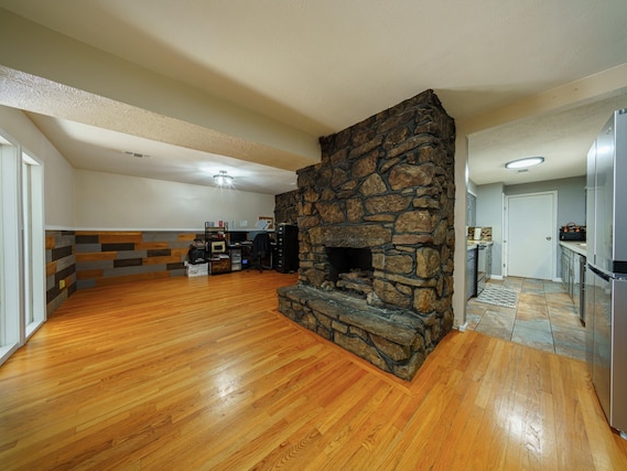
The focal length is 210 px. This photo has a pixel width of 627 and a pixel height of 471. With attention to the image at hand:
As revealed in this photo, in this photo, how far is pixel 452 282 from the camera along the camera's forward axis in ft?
7.04

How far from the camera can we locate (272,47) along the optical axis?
130cm

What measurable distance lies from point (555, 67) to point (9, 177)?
4.27m

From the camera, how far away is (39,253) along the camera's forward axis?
7.69 feet

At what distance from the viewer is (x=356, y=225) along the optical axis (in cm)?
219

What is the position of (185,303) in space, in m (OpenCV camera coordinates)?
(-1.81, 0.97, 3.04)

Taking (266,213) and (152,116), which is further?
(266,213)

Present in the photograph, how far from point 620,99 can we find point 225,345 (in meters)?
4.03

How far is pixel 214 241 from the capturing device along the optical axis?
506 centimetres

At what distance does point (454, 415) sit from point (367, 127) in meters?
2.30

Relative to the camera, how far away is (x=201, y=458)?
3.20ft

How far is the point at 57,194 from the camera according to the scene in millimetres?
2943

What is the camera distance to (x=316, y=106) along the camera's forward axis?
1913mm

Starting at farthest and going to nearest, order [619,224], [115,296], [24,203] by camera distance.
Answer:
[115,296] > [24,203] > [619,224]

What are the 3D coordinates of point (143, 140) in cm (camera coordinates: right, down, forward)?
(-210, -118, 266)

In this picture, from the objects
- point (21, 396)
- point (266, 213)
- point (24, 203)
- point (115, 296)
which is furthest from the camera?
point (266, 213)

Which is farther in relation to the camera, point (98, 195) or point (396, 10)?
point (98, 195)

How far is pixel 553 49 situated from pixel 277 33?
5.45 ft

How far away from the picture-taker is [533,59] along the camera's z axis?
1350 millimetres

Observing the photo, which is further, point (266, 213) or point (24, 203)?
point (266, 213)

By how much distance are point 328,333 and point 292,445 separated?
1004 millimetres

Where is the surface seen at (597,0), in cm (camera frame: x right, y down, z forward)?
(135, -111, 100)

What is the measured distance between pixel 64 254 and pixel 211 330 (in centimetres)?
286
